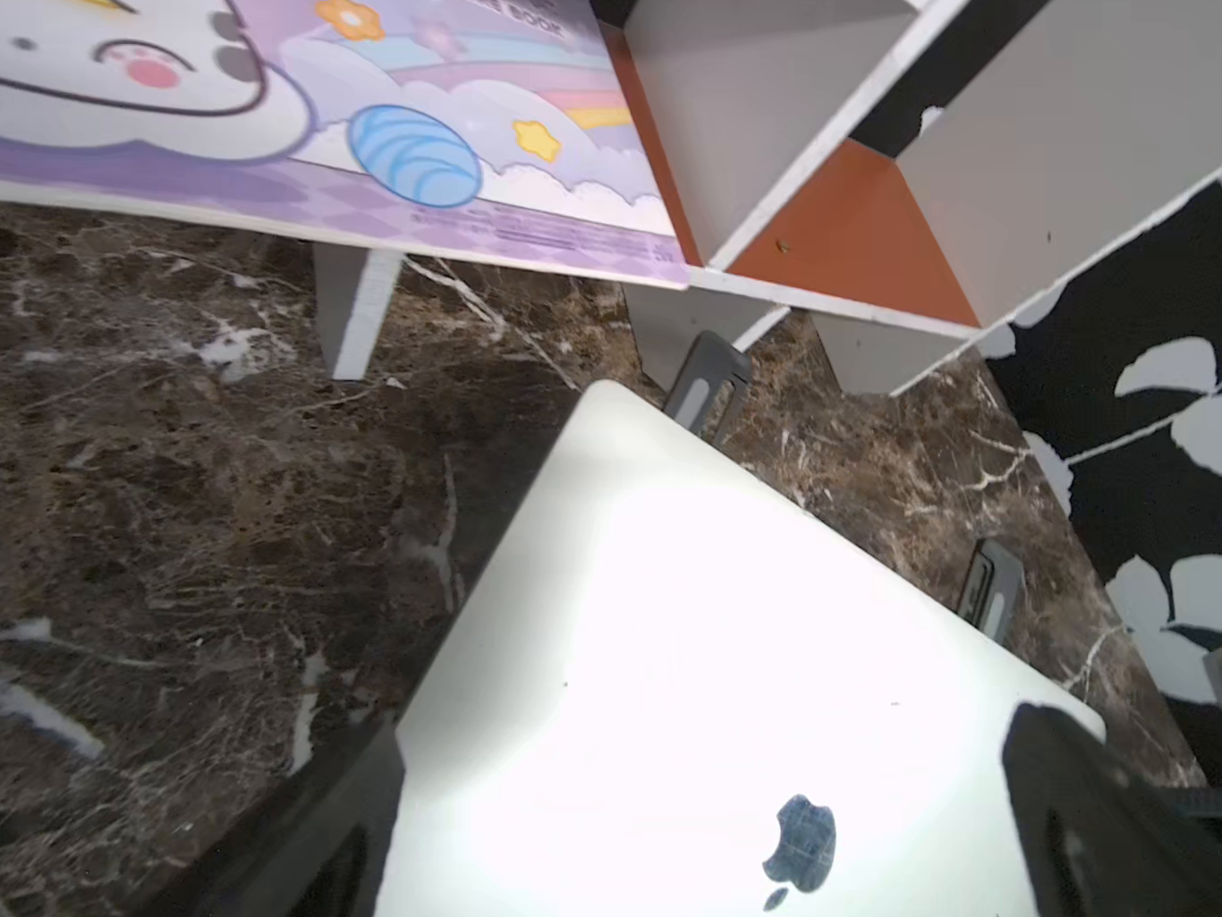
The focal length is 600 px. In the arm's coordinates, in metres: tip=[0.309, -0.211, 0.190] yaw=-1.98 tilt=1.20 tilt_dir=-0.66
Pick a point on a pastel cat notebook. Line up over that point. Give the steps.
Pastel cat notebook: at (310, 63)
Going straight down, the gripper lands at: (492, 812)
Offset right in the picture ≈ -0.106 m
Offset up in the picture ≈ 0.172 m
Picture right, in the arm's axes = (cos(yaw), sin(yaw)) = (cos(-1.98), sin(-1.98)) = (-0.398, -0.917)
Picture up, in the arm's axes = (-sin(yaw), cos(yaw)) = (0.917, -0.398)
Move = offset right × picture right + offset up × picture up = -0.106 × (-0.398, -0.917) + 0.172 × (0.917, -0.398) = (0.200, 0.029) m
New position = tip + move = (0.309, -0.211) + (0.200, 0.029) = (0.509, -0.182) m
Distance to move = √(0.200² + 0.029²) = 0.202 m
Already lined up (within 0.02 m)? 0.202 ≥ 0.02, so no
